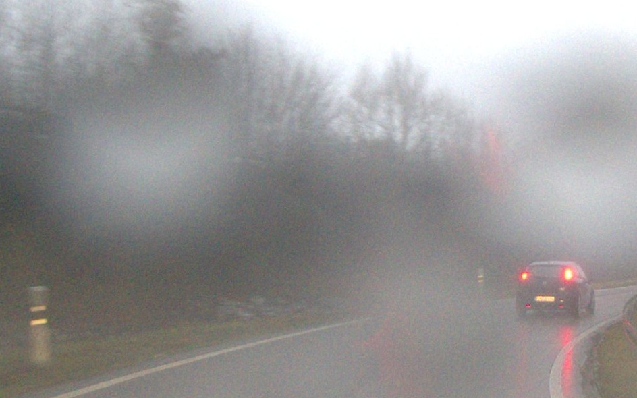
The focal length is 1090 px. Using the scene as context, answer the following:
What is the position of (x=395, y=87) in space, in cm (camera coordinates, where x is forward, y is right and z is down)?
(4909, 343, -477)

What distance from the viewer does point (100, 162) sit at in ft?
92.7

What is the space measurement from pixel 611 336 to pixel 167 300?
18279 millimetres

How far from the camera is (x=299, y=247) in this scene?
41643 mm

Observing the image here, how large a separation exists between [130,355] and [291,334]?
18.9ft

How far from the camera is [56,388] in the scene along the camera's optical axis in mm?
10937

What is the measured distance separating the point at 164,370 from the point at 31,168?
42.7 ft

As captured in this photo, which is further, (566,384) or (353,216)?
(353,216)

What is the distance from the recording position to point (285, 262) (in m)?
39.1

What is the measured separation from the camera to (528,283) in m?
28.1

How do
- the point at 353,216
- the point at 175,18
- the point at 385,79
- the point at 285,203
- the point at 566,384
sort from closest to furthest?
the point at 566,384
the point at 175,18
the point at 285,203
the point at 353,216
the point at 385,79

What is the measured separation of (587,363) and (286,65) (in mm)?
30638

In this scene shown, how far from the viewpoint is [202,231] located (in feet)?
112

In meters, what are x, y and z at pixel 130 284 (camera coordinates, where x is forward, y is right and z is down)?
(28.77, -4.95, 2.15)

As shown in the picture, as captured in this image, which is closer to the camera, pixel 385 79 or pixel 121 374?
pixel 121 374

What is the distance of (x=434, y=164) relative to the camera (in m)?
54.3

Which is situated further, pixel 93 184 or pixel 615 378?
pixel 93 184

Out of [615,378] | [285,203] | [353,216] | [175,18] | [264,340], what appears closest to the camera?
[615,378]

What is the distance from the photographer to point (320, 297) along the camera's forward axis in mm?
37801

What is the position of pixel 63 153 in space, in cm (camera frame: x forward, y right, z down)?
(2884, -669, -113)

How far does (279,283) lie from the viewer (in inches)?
1465

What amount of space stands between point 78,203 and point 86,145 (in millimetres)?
1465

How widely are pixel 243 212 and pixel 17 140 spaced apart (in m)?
12.4
